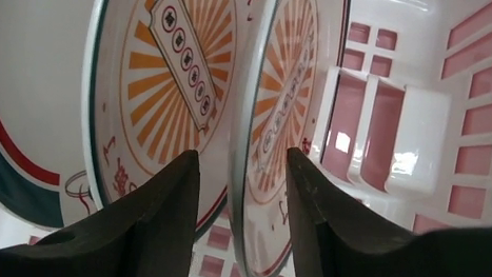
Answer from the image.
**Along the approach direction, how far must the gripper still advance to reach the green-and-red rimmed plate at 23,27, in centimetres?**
4 cm

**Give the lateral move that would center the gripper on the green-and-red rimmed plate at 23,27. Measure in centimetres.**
8 cm to the left

